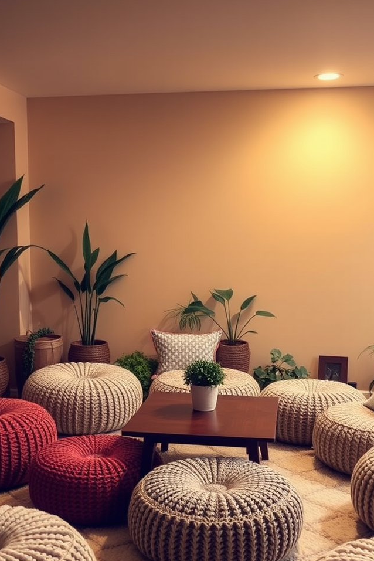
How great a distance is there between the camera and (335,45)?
11.6 ft

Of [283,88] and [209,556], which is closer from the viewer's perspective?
[209,556]

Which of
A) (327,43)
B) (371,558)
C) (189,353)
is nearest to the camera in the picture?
(371,558)

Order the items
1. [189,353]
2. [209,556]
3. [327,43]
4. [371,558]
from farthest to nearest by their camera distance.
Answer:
[189,353], [327,43], [209,556], [371,558]

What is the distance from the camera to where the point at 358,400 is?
3.74 m

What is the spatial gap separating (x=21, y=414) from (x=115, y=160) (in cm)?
232

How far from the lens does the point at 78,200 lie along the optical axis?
4951mm

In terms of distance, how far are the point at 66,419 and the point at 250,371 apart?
1.61m

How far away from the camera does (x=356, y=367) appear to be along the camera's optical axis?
4.71 meters

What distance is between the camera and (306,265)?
187 inches

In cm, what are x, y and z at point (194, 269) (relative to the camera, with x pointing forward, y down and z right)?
(486, -8, 5)

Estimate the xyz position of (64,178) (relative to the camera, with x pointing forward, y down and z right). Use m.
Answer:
(4.95, -0.75, -0.91)

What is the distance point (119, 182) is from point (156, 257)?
23.9 inches

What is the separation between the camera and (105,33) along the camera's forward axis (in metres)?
3.34

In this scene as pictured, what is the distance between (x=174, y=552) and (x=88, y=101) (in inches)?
138

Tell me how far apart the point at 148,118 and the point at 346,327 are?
2.07m

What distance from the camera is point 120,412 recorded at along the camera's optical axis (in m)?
3.73

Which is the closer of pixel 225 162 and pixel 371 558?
pixel 371 558

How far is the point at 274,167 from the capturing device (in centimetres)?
471

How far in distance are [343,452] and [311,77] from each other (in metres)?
2.40

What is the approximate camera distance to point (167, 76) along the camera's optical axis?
425 cm

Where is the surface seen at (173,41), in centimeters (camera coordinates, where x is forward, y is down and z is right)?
(348, -123, -7)

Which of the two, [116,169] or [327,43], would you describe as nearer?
[327,43]
